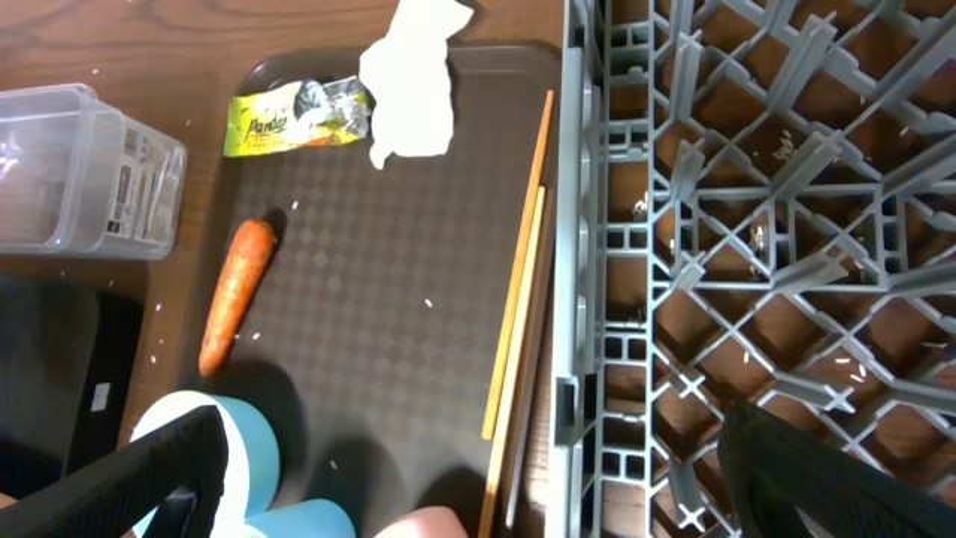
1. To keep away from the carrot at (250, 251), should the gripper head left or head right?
right
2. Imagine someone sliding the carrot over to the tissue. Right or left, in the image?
right
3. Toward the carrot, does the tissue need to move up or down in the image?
down
